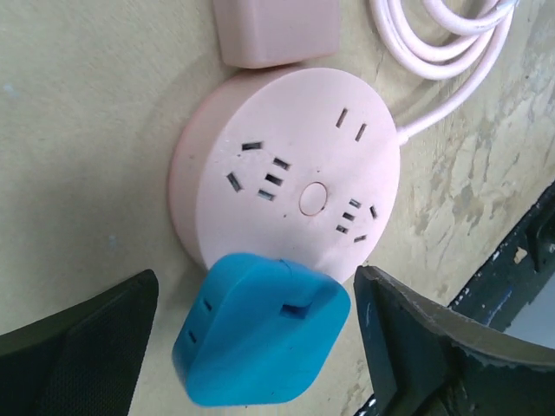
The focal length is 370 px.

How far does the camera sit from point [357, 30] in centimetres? 16.9
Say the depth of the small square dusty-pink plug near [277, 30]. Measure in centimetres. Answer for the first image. 12.3
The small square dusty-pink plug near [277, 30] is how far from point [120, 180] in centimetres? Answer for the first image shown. 7.6
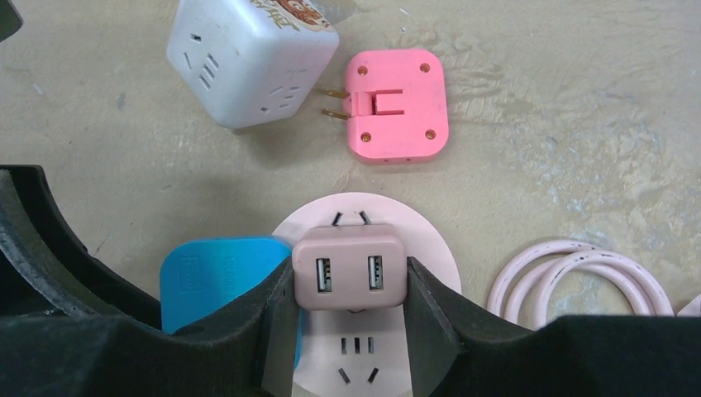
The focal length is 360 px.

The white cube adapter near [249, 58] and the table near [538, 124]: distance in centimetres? 16.9
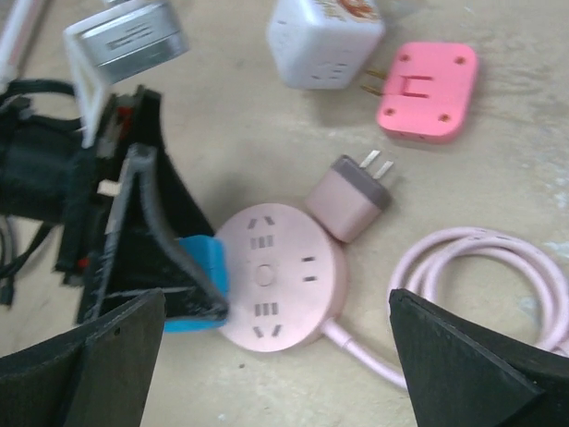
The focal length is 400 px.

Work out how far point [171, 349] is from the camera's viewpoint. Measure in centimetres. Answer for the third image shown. 32.4
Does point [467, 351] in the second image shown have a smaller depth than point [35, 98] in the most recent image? yes
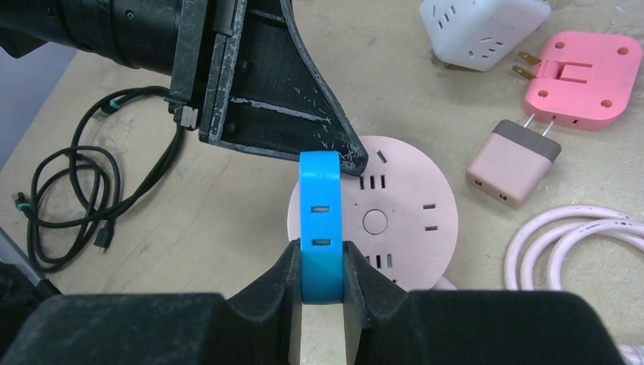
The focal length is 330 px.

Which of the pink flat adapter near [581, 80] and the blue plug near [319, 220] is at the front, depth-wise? blue plug
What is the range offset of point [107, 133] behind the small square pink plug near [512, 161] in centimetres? 21.0
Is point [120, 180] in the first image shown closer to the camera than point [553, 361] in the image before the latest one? no
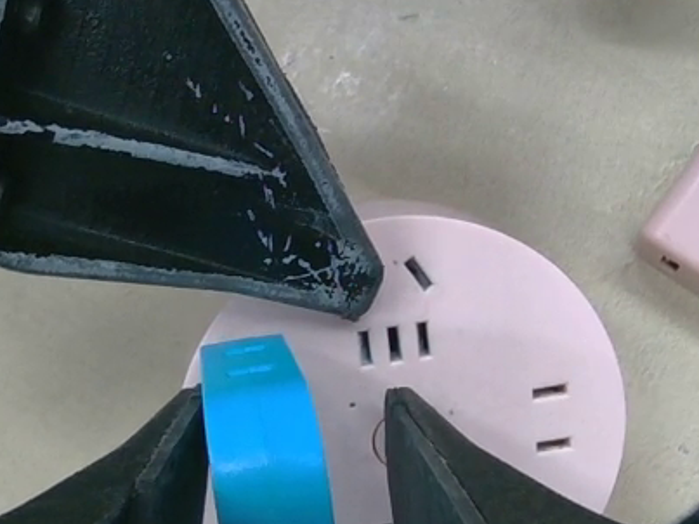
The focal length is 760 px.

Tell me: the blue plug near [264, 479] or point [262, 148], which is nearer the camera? blue plug near [264, 479]
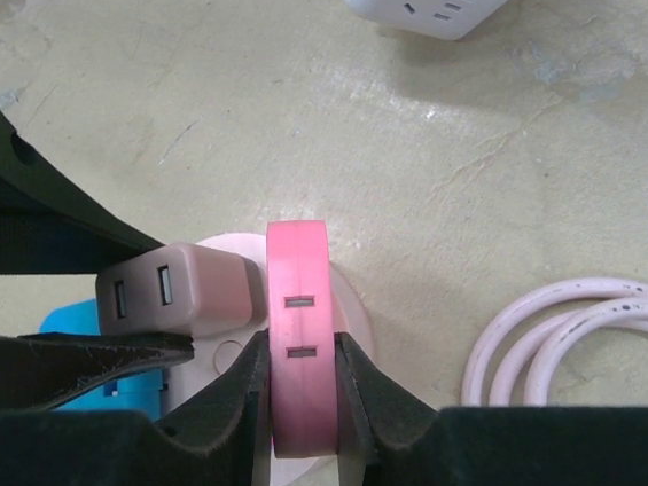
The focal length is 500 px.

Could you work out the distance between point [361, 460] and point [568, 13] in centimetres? 19.0
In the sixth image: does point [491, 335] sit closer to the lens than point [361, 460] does no
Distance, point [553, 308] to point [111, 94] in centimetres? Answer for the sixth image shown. 24.7
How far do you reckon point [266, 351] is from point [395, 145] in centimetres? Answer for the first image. 10.2
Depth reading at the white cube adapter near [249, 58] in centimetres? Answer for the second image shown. 14.9
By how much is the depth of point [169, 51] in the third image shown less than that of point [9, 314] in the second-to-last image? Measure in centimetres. 8.1
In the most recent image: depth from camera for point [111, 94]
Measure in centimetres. 27.6
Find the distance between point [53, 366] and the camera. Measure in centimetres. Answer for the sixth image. 10.7
